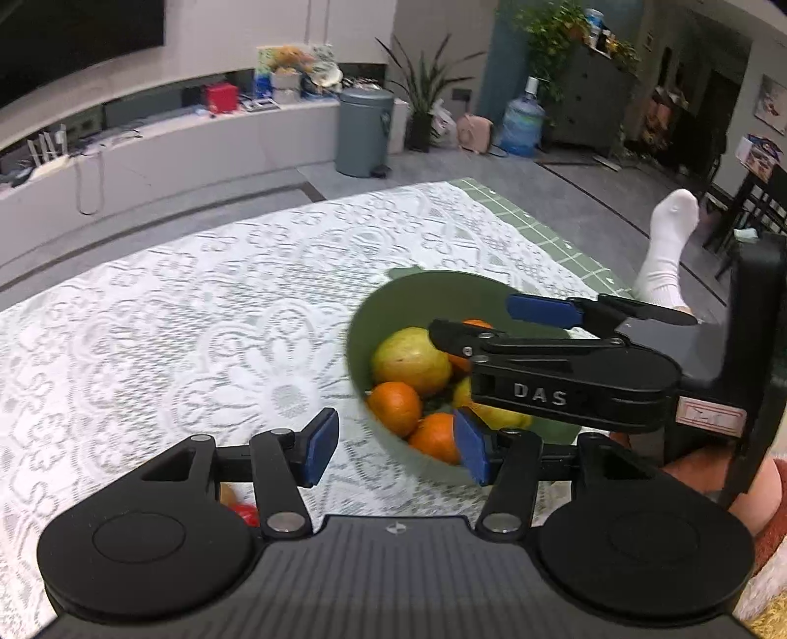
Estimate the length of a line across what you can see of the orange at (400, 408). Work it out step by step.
True size ~ 4.2 cm
Edge pixels: (377, 386), (417, 425)
Apparent size = sqrt((417 - 377)**2 + (425 - 386)**2) = 56 px
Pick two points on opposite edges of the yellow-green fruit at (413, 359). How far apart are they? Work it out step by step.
True size ~ 6.5 cm
Edge pixels: (376, 350), (452, 370)
Apparent size = sqrt((452 - 376)**2 + (370 - 350)**2) = 79 px
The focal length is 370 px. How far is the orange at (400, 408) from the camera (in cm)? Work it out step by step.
Depth = focal length * true size / apparent size = 370 * 4.2 / 56 = 27.8 cm
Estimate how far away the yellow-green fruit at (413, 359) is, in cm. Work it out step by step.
Depth = focal length * true size / apparent size = 370 * 6.5 / 79 = 30.4 cm
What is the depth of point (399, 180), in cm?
164.6
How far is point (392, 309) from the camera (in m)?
0.32
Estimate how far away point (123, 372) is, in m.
0.30
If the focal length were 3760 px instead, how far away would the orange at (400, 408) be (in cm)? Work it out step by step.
Depth = focal length * true size / apparent size = 3760 * 4.2 / 56 = 282.0 cm
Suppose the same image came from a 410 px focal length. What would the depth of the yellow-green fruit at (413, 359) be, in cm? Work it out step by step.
Depth = focal length * true size / apparent size = 410 * 6.5 / 79 = 33.7 cm
